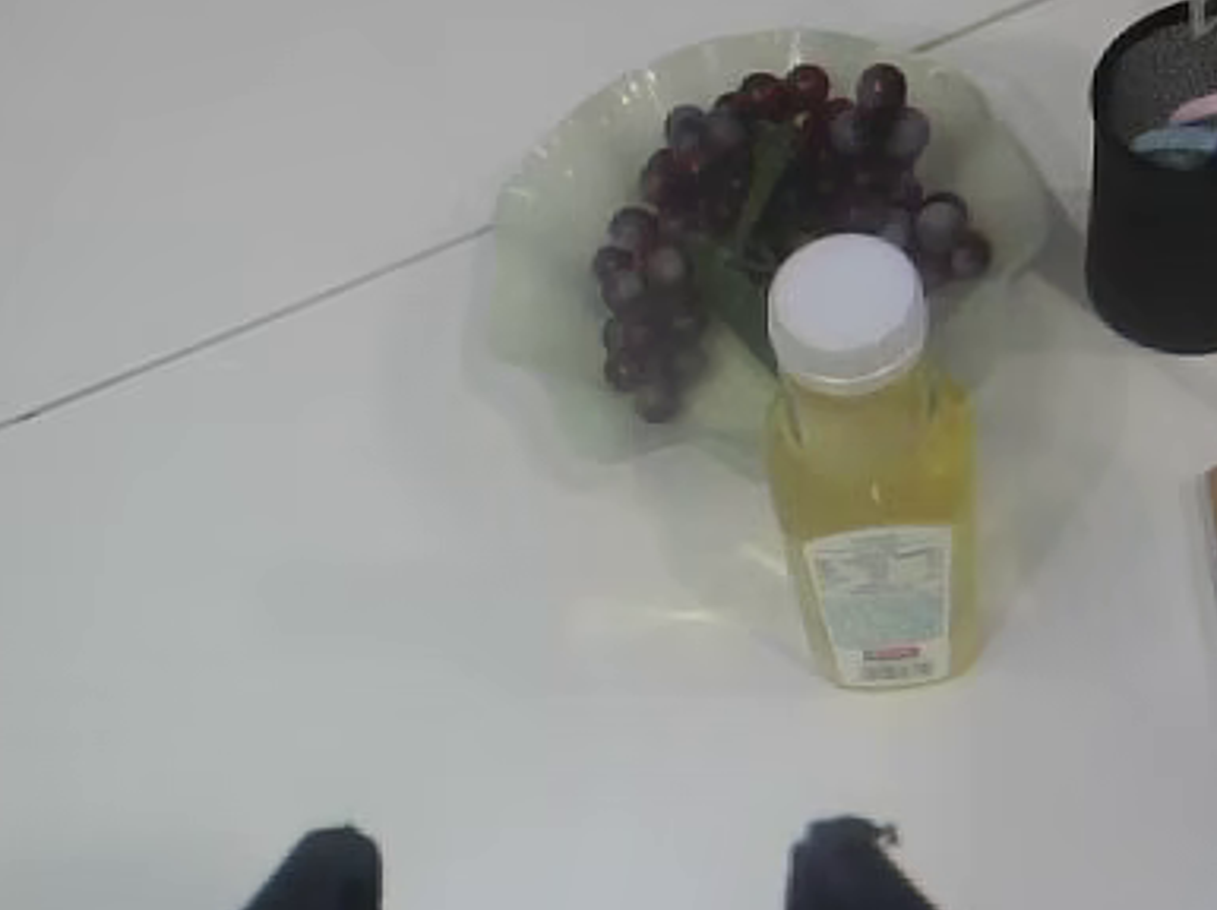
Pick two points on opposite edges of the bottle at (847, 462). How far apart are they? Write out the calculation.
Actual size ≈ 5.9 cm
Endpoints: (769, 465), (974, 459)
Size in pixels = √((974 − 769)² + (465 − 459)²) = 205 px
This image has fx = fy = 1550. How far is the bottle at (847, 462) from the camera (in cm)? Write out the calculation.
Depth = focal length × actual size / size in pixels = 1550 × 5.9 / 205 = 44.6 cm
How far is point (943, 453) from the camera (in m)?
0.45
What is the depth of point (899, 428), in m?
0.43
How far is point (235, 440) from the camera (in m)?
0.69
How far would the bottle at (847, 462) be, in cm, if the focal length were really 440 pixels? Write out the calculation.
Depth = focal length × actual size / size in pixels = 440 × 5.9 / 205 = 12.7 cm
